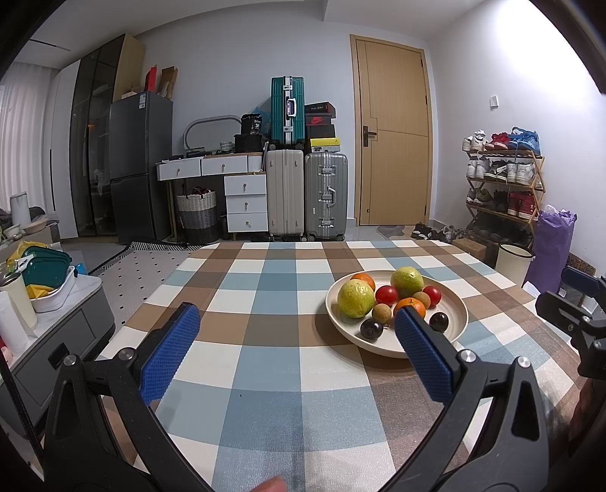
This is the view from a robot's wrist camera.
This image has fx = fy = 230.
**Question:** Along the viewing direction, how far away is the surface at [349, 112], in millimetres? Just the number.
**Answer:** 2067

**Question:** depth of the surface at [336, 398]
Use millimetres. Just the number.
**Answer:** 169

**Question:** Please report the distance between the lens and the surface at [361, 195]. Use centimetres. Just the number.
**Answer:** 232.9

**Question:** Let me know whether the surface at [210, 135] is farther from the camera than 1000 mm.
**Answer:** yes

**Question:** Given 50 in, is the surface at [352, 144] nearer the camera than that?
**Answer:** no

